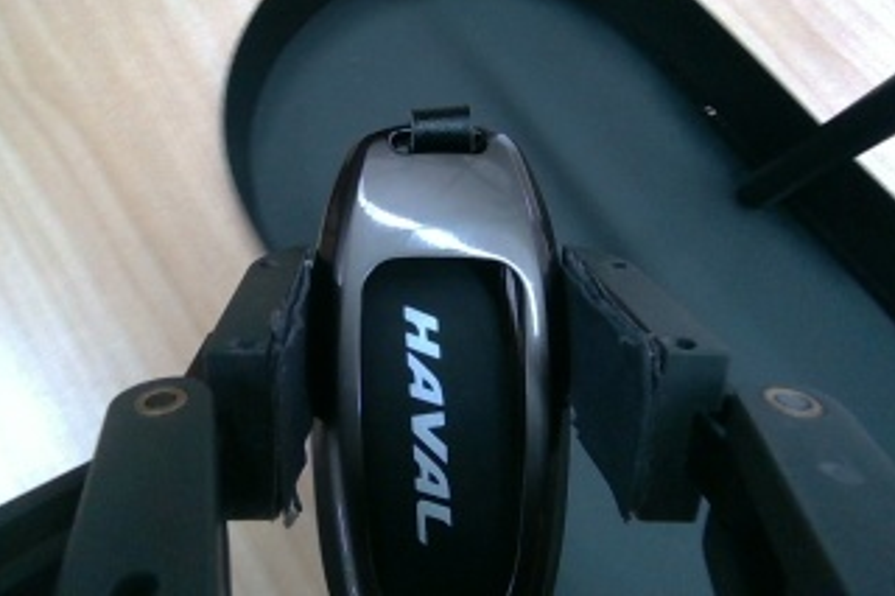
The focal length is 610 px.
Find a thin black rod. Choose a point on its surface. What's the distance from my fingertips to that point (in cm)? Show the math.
Where the fingertips would meet: pixel (433, 295), depth ≈ 11.2 cm
Thin black rod: pixel (865, 113), depth ≈ 14.7 cm
Forward = object depth - fingertip depth = 14.7 - 11.2 = 3.5 cm
Right of the fingertips ≈ 10.8 cm
Down from the fingertips ≈ -4.2 cm
Distance = √(forward² + right² + down²) = √(3.5² + 10.8² + (-4.2)²) = 12.1 cm
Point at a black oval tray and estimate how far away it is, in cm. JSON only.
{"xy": [689, 174], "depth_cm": 20.3}
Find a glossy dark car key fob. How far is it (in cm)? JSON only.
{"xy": [440, 342], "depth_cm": 8.3}
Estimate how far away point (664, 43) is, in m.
0.209
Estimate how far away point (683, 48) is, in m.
0.203
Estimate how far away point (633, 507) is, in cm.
7.0
